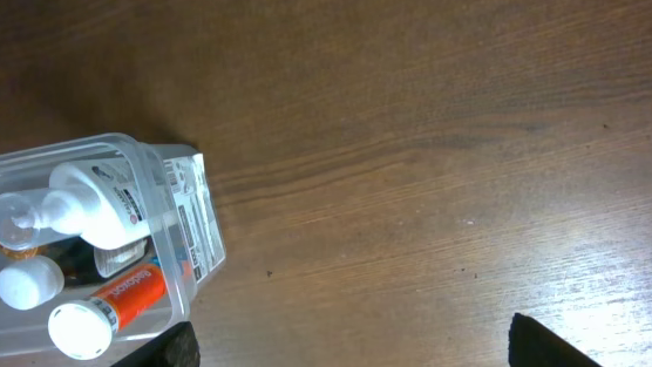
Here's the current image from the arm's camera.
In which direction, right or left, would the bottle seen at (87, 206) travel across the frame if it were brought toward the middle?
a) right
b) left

a) right

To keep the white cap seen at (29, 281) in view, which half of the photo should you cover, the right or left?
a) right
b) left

a) right

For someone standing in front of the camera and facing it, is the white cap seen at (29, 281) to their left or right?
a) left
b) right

b) right

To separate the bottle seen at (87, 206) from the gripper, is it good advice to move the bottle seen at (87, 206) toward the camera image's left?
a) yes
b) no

a) yes

